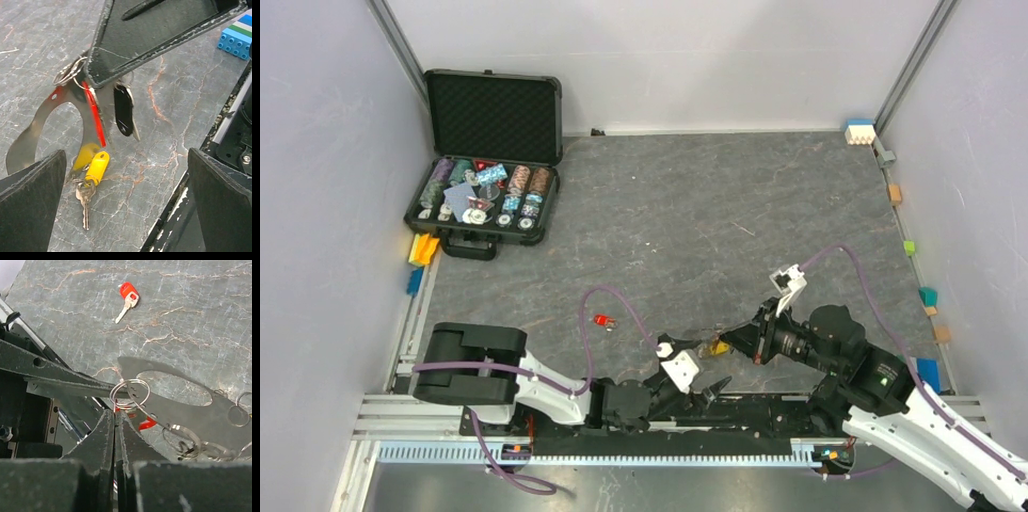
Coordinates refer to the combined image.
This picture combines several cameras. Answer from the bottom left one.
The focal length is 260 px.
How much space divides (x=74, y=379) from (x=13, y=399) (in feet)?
0.16

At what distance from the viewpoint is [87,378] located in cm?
19.4

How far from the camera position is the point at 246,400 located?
26.6 centimetres

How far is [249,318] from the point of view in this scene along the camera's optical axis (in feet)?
0.93

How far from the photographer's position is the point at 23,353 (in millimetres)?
186

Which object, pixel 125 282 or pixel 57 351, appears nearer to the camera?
pixel 125 282

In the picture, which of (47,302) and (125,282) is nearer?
(125,282)

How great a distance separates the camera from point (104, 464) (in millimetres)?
73

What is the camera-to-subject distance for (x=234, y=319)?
0.29 metres

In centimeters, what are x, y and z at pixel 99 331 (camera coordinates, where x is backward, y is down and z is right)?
(-41.8, -8.8, -4.4)

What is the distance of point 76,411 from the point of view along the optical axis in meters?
0.41

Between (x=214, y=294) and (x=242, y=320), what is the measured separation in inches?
2.01

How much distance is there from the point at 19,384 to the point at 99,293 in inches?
11.51

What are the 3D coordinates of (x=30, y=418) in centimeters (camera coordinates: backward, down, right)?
(-21.5, 2.8, -8.2)

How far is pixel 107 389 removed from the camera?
0.636 ft

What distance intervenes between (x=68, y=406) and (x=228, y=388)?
251 mm

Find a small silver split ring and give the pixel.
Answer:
(129, 391)

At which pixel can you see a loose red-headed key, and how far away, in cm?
(128,295), 39.0 cm

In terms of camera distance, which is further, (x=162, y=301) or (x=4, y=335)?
(x=4, y=335)
